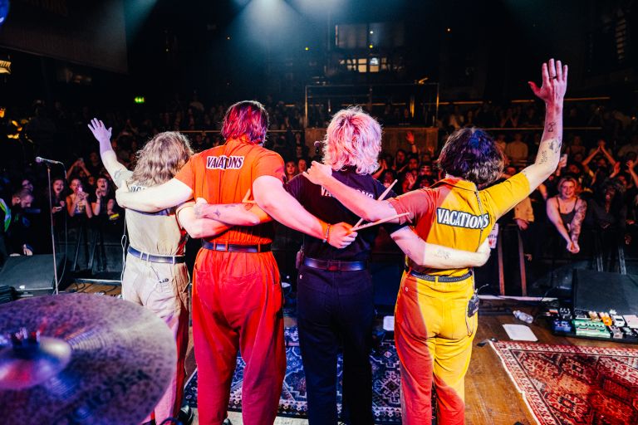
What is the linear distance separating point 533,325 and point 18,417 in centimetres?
466

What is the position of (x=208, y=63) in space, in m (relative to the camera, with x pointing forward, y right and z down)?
(15.48, -4.87, -6.55)

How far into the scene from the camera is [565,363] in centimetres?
327

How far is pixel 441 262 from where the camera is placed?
5.71 feet

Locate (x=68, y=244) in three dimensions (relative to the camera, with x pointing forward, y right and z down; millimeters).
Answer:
(5562, -3954, 505)

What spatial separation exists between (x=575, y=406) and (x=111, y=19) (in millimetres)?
13060

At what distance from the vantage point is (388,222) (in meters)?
1.71

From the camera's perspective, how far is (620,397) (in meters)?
2.80

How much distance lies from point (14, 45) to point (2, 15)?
8343 millimetres

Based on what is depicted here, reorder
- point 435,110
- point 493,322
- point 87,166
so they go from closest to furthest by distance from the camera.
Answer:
point 493,322
point 87,166
point 435,110

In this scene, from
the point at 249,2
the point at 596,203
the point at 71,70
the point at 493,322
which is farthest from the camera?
the point at 249,2

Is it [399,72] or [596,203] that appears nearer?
[596,203]

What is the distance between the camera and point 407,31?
13.8 m

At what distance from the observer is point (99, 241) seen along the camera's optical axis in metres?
5.52

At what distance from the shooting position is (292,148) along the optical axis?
34.2ft

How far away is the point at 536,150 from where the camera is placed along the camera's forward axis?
10.1 m

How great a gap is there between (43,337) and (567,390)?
11.7 ft

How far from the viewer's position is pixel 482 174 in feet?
6.00

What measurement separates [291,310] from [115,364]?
3.71 m

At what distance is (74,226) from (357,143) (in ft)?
18.2

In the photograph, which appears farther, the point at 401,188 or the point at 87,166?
the point at 87,166

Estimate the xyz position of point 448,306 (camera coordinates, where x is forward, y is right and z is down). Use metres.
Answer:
(1.80, 0.66, 0.48)

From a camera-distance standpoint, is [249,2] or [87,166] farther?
[249,2]
